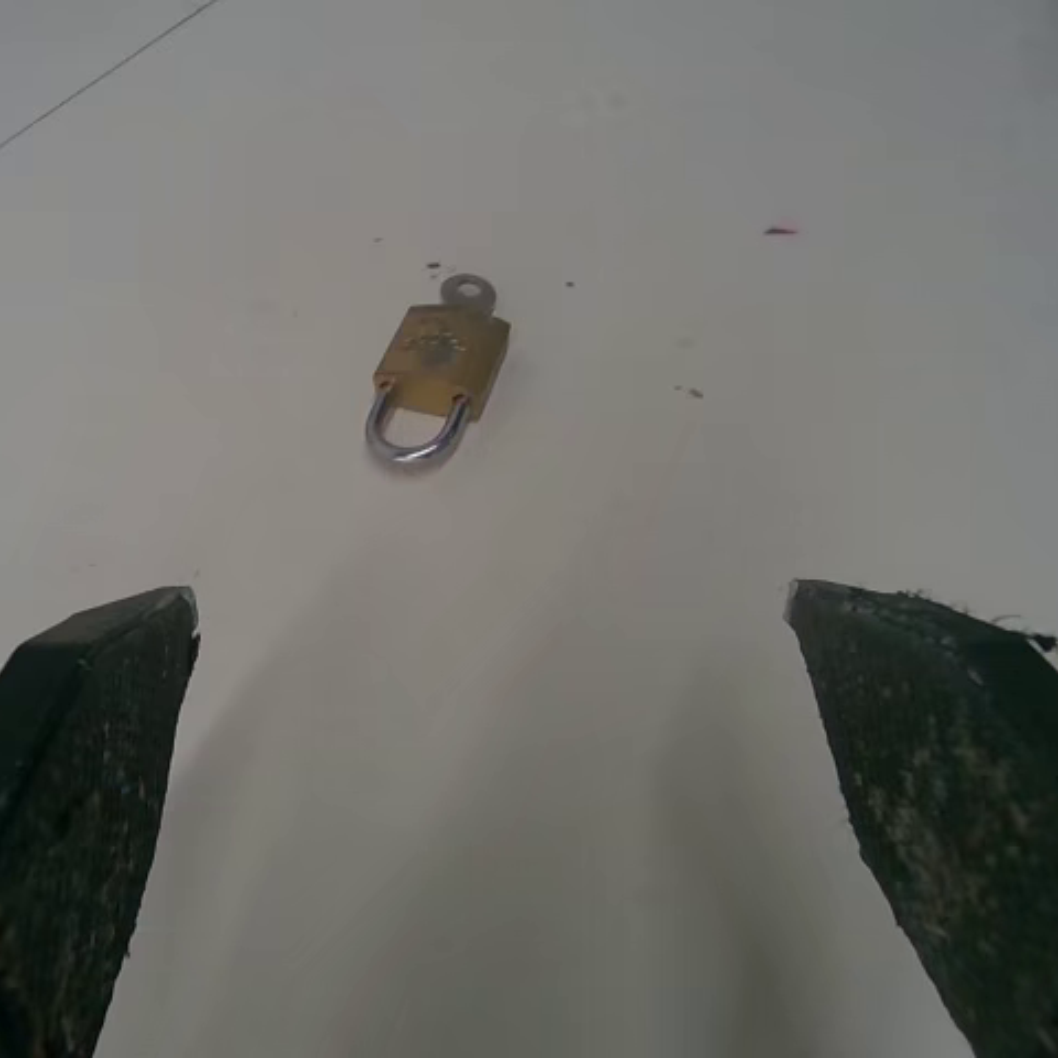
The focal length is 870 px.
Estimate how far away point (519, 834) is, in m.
0.125
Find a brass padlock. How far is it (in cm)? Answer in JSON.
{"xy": [437, 369], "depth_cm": 17.9}
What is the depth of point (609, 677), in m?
0.140
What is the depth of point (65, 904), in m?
0.066
